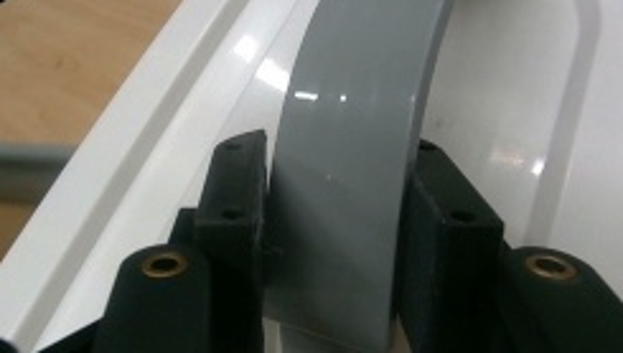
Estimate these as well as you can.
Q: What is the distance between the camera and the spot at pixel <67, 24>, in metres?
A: 0.487 m.
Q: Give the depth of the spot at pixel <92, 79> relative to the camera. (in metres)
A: 0.433 m.
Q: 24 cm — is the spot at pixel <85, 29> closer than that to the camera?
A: Nope.
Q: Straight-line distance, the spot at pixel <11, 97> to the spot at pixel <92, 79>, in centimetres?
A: 6.9 cm.
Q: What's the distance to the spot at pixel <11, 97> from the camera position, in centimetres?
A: 43.0 cm.
